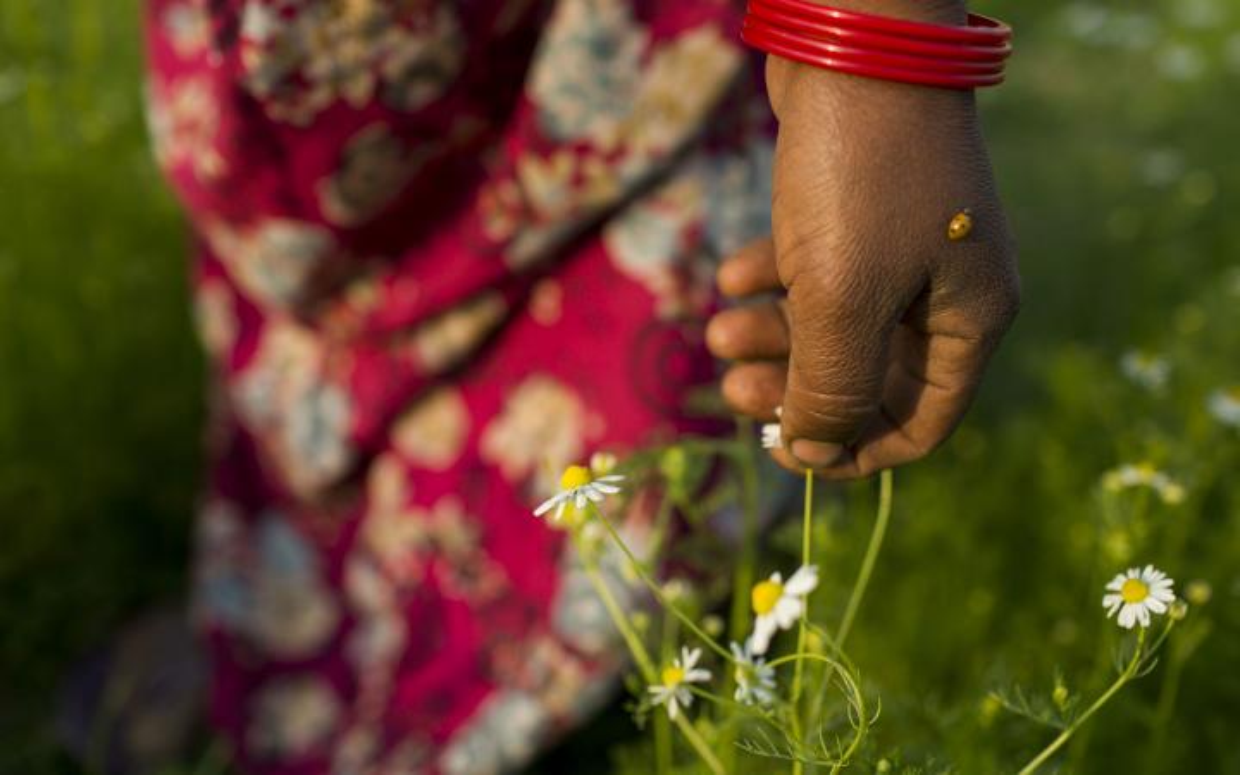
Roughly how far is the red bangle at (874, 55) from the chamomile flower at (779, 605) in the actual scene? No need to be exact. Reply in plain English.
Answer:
Close to 138 mm.
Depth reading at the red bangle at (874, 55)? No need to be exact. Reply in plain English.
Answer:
Around 490 mm.
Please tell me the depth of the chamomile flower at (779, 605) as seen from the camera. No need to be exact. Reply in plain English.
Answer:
Somewhere near 499 mm.
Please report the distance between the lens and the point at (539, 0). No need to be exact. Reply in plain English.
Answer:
707 mm, roughly.
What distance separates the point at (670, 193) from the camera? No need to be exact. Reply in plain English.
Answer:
730 mm or so.
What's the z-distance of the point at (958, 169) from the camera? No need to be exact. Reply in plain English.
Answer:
It's about 496 mm away.
